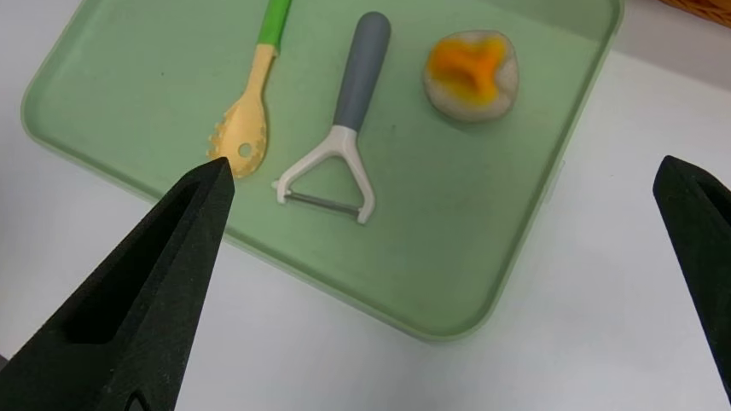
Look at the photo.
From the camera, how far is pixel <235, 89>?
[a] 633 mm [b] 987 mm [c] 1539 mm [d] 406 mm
d
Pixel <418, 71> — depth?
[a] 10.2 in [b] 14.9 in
b
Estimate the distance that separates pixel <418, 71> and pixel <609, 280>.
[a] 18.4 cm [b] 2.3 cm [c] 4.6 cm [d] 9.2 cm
a
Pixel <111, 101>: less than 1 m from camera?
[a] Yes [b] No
a
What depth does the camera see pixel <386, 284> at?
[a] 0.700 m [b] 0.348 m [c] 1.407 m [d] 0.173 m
b
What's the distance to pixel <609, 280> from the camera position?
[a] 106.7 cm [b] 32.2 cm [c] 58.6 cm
b
